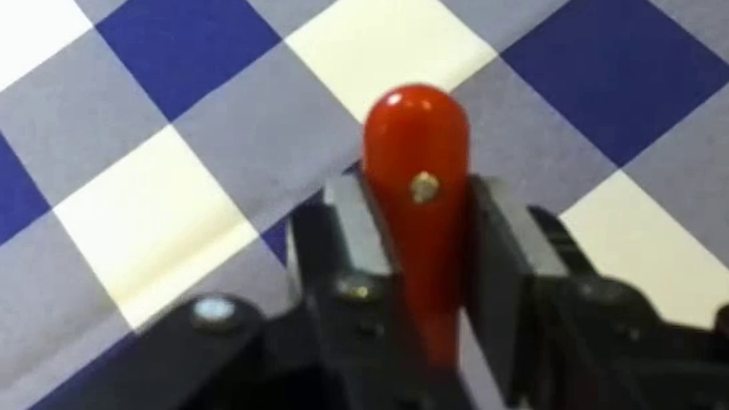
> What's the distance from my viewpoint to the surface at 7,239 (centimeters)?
26.1
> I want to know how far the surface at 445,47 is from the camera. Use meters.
0.273
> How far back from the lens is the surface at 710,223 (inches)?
9.8
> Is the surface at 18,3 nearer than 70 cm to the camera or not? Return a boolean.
True
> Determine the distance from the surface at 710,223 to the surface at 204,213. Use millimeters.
125
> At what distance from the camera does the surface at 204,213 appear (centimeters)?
25.9
